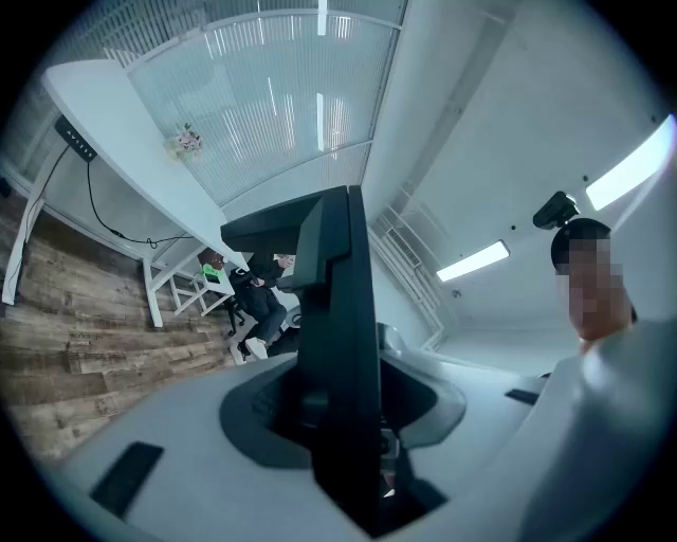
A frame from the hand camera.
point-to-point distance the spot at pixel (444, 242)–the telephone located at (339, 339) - 119 inches
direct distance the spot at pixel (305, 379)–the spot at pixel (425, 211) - 118 inches
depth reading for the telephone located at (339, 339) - 3 inches
